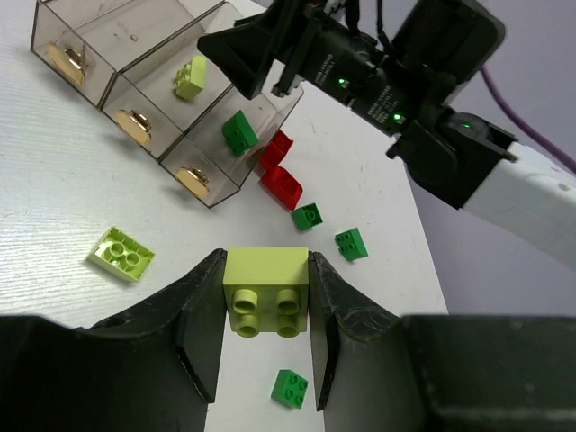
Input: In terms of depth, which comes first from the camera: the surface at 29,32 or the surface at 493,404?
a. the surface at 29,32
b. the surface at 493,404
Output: b. the surface at 493,404
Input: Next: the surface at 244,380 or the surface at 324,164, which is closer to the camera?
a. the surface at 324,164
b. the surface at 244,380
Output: b. the surface at 244,380
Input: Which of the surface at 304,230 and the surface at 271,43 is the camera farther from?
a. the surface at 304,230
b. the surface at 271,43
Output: a. the surface at 304,230
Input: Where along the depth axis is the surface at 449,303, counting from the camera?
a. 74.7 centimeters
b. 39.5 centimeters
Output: a. 74.7 centimeters
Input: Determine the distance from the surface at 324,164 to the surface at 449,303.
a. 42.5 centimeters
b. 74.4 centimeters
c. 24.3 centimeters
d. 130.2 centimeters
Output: a. 42.5 centimeters
